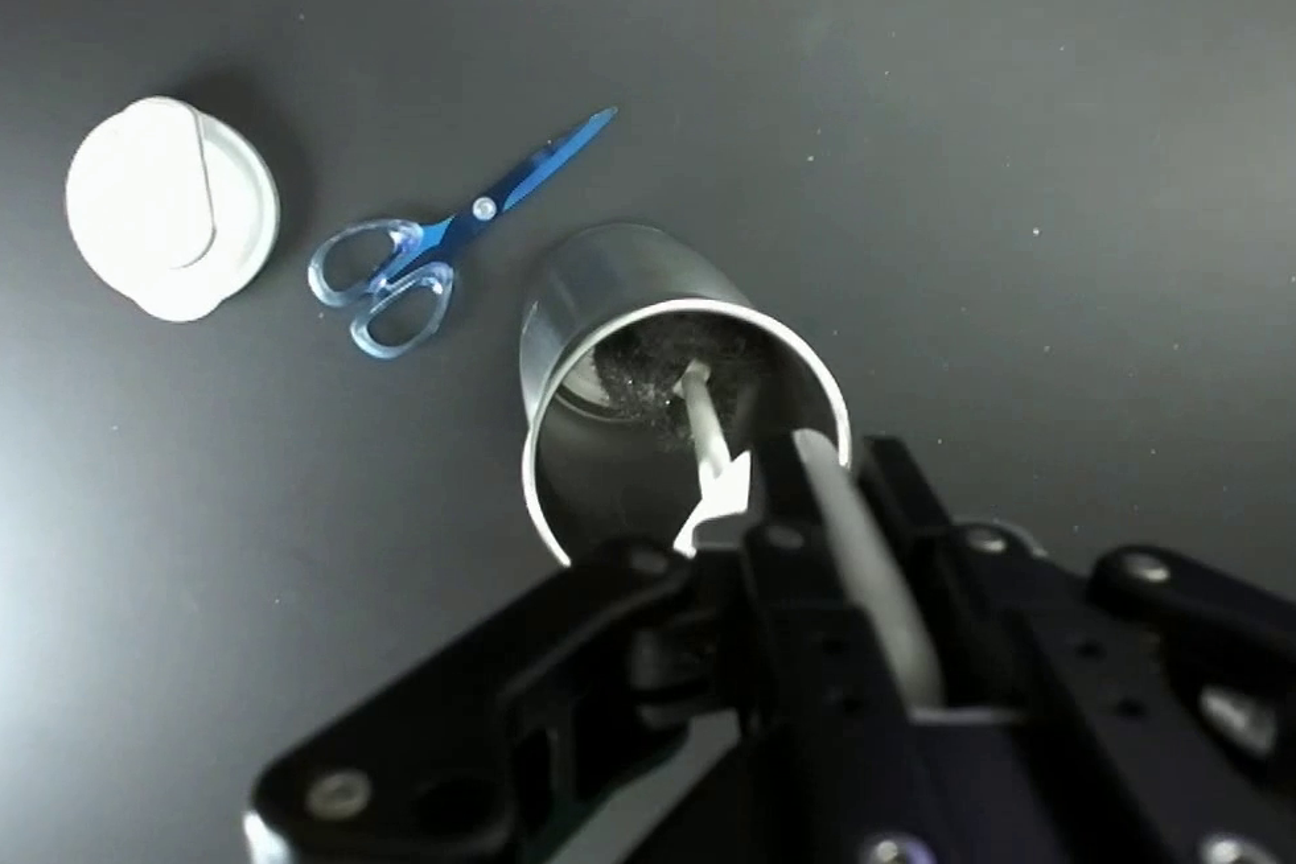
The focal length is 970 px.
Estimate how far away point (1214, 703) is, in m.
0.109
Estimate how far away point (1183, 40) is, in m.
0.473
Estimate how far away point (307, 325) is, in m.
0.458
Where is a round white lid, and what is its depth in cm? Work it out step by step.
Position in the image: (168, 179)
Endpoints: (112, 287), (226, 127)
Apparent size = √((226 - 112)² + (287 - 127)²) = 196 px
True size ≈ 8.9 cm
Distance = focal length · true size / apparent size = 970 · 8.9 / 196 = 44.0 cm
